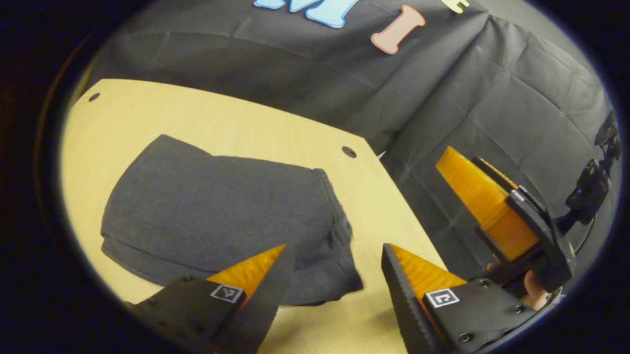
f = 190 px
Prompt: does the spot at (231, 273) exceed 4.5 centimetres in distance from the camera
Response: yes

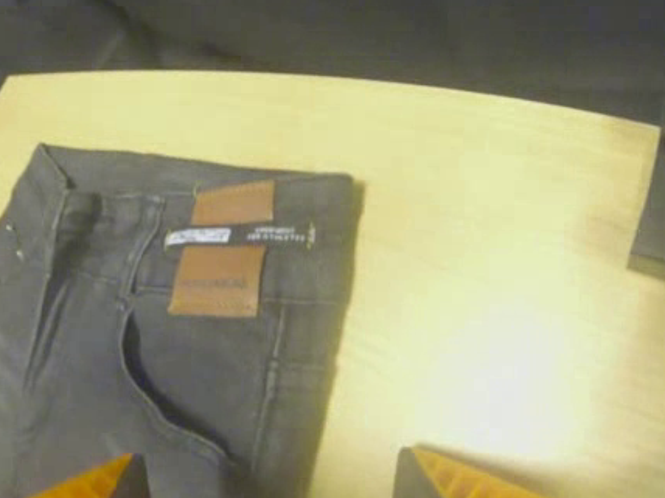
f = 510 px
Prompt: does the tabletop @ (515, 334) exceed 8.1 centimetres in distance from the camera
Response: yes

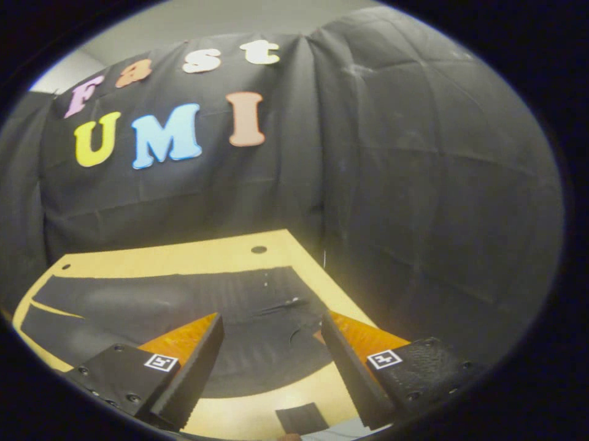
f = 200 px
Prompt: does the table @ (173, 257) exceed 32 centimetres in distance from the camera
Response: yes

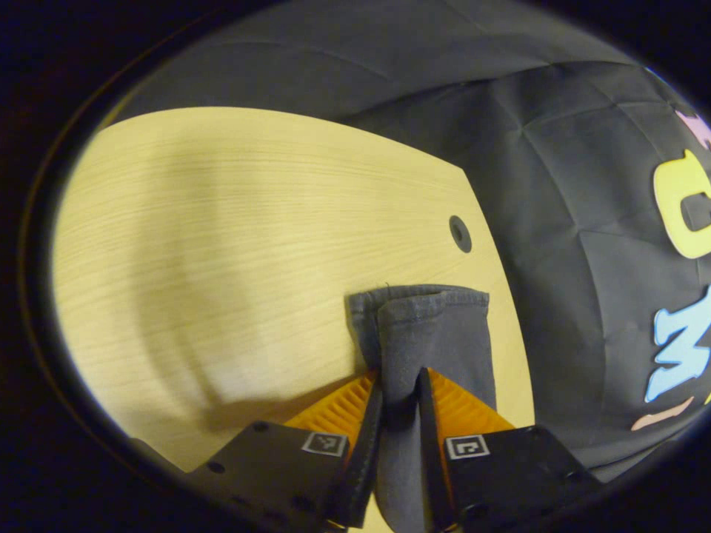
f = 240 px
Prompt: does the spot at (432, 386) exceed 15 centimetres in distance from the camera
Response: no

